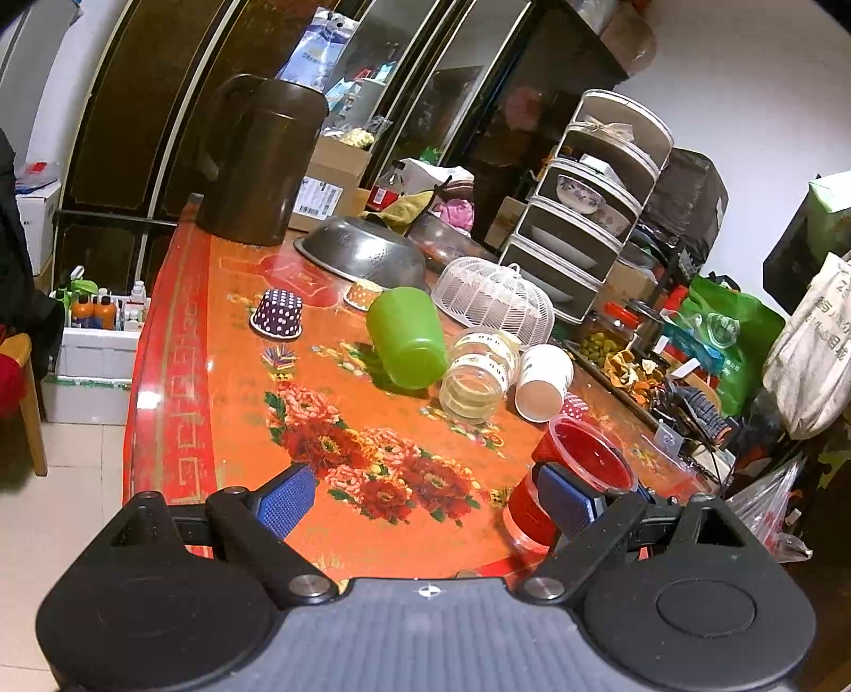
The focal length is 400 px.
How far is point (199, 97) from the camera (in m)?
0.740
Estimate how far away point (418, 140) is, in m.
1.190
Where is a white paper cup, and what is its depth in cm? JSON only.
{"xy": [545, 378], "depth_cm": 39.4}
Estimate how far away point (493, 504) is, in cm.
27.2
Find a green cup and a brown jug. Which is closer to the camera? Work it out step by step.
Green cup: at (403, 323), depth ≈ 33.8 cm
Brown jug: at (249, 200), depth ≈ 49.1 cm
Comparison: 33.8 < 49.1
Closer to the camera: green cup
